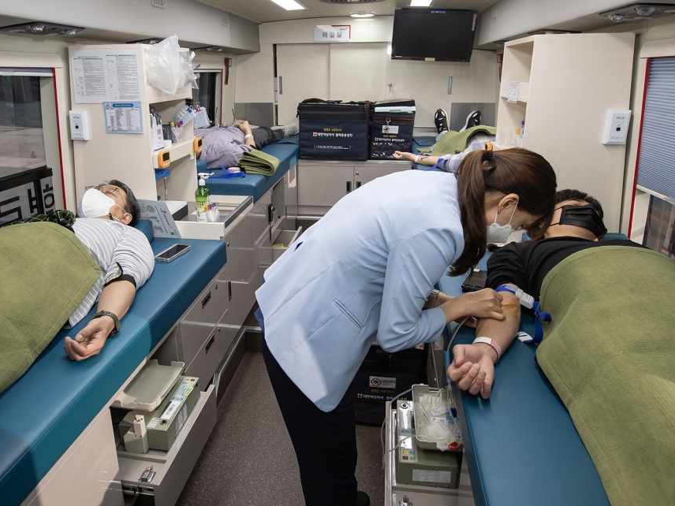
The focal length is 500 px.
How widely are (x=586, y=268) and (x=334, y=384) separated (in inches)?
37.1

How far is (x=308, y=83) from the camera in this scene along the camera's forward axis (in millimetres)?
6310

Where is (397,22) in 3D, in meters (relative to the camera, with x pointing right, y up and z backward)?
(0.68, 2.58, -5.55)

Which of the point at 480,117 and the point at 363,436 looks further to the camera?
the point at 480,117

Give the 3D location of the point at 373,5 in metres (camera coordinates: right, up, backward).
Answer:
(0.37, 2.56, -5.12)

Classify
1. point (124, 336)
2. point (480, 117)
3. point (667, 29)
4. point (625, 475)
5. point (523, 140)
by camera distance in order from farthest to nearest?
1. point (480, 117)
2. point (523, 140)
3. point (667, 29)
4. point (124, 336)
5. point (625, 475)

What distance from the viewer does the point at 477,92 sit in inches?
238

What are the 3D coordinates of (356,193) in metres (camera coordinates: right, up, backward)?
(0.06, 0.18, -1.46)

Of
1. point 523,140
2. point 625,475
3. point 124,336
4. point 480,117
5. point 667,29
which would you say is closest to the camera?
point 625,475

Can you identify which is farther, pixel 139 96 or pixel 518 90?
pixel 518 90

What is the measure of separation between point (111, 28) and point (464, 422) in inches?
104

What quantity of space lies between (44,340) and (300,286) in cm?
91

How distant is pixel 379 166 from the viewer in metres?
5.30

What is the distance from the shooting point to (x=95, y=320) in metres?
1.79

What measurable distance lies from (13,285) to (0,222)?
41.0 inches

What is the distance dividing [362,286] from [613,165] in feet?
7.33

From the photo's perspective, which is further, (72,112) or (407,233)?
(72,112)

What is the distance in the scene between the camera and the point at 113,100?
274 centimetres

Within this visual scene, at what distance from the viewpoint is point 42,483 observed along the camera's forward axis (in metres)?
1.38

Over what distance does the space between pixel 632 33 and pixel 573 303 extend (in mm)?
1912

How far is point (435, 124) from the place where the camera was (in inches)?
242

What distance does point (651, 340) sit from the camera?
1325 mm

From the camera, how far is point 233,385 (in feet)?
9.71
